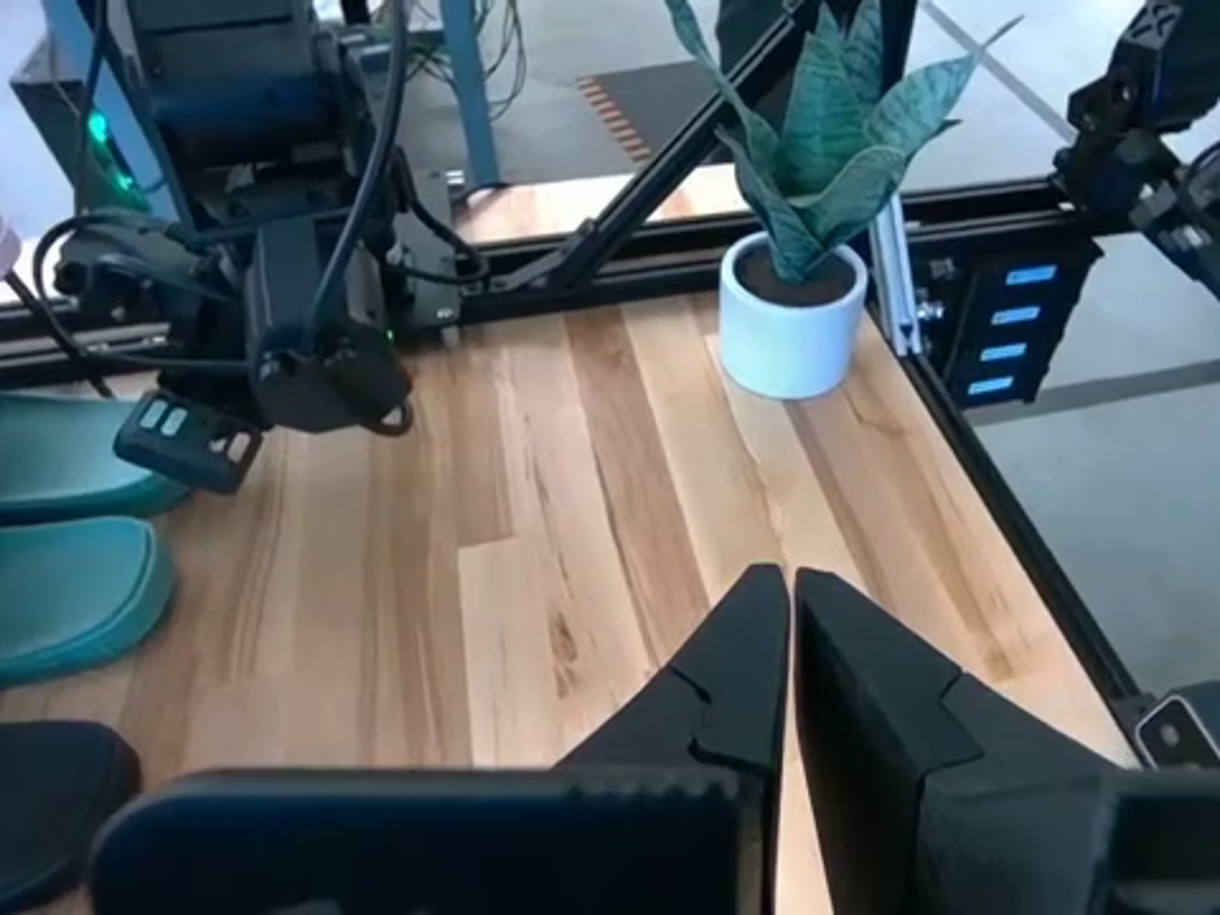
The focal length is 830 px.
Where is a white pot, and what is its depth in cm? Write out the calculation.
Location: (786, 344)
Opposite edges: (721, 306), (854, 330)
Apparent size = √((854 − 721)² + (330 − 306)²) = 135 px
Real size ≈ 9.0 cm
Depth = focal length × real size / apparent size = 830 × 9.0 / 135 = 55.3 cm
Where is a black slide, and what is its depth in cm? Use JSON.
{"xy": [19, 786], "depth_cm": 35.3}
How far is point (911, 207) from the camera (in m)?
0.712
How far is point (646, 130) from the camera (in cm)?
257.1
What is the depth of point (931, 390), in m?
0.590
